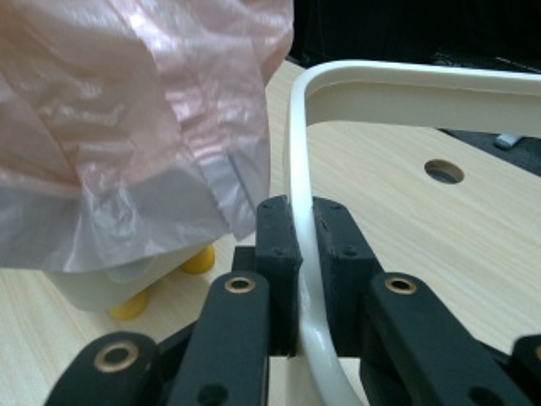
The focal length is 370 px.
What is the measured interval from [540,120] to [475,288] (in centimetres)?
20.5

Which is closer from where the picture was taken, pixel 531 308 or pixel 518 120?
pixel 518 120

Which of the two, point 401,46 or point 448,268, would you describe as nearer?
point 448,268

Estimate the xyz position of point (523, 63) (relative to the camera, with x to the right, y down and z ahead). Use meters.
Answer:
(1.351, -0.746, 1.962)

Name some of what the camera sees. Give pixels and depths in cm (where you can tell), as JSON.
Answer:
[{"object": "bin", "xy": [103, 283], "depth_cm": 23.0}, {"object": "hanging bag", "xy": [78, 109]}]

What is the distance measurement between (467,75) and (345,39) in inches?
69.72

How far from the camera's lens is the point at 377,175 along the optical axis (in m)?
0.469

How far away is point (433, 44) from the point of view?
2063 millimetres

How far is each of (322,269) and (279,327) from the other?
0.053ft

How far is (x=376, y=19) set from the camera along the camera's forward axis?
165.4 cm

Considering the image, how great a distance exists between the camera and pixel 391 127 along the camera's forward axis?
54.9cm

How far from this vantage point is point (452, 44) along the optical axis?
2.150m

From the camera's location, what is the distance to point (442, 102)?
20.1cm

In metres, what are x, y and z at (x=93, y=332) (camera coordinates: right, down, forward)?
(-0.149, 0.109, 0.307)

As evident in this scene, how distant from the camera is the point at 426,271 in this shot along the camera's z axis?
36.6 centimetres

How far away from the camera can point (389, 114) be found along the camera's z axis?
0.207 metres

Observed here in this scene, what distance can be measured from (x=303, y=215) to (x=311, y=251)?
0.043 feet

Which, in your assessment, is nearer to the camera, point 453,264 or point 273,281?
point 273,281
